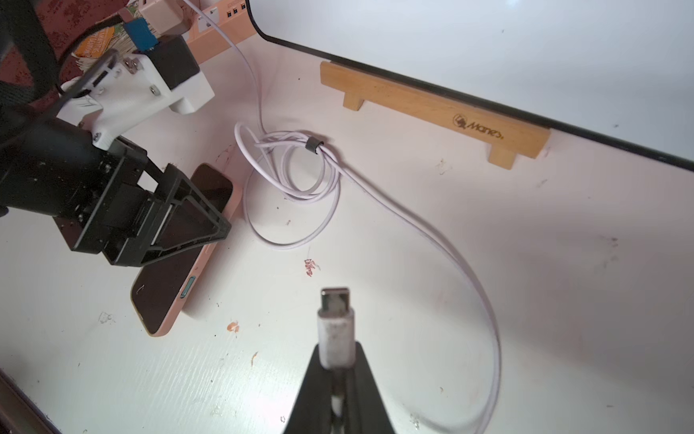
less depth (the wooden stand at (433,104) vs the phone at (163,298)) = the wooden stand
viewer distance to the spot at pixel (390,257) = 244 mm
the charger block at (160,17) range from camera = 337 mm
